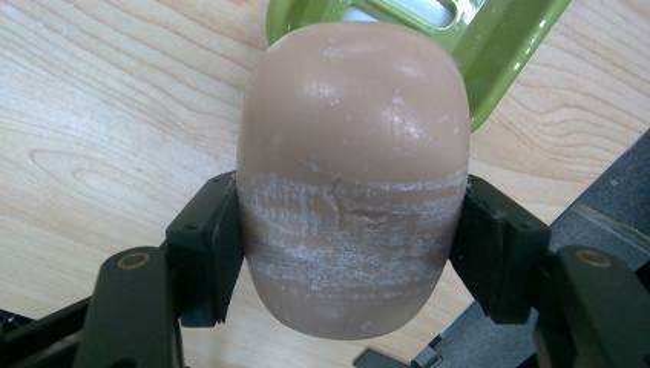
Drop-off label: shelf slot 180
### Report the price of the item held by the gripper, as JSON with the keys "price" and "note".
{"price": null, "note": "The price can't be told from the photo."}

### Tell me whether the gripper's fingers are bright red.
No, the gripper's fingers are black.

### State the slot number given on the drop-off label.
Slot 180

### Check whether the distance from the camera to the green soap dish located at (x=508, y=52) is below 200 millimetres.
Yes.

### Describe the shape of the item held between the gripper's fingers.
Rounded, like an oval block

### How far back is the spot at pixel (x=65, y=43) relative to the tan oval soap bar located at (x=353, y=175), as seen by the camera? Report lengths in millimeters. No need to be exact.
80

